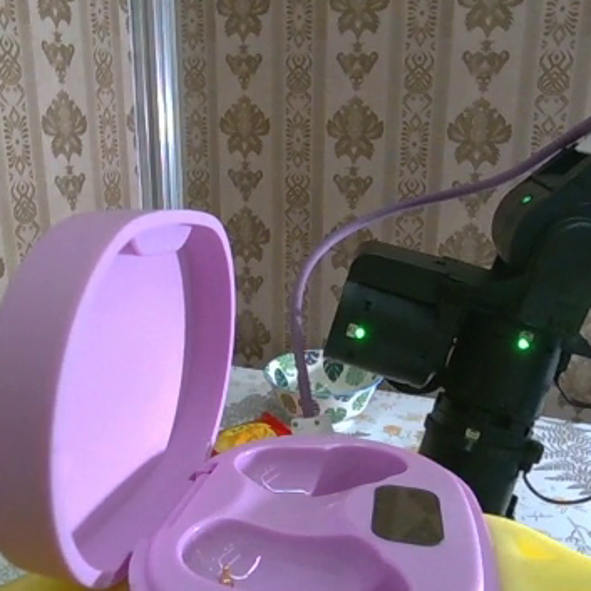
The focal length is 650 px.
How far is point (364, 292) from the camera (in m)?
0.343
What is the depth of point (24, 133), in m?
0.653
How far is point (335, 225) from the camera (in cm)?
79.3
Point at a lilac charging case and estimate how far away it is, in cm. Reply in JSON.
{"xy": [308, 575], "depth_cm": 7.2}
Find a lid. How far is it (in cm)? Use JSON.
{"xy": [104, 374], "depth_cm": 7.8}
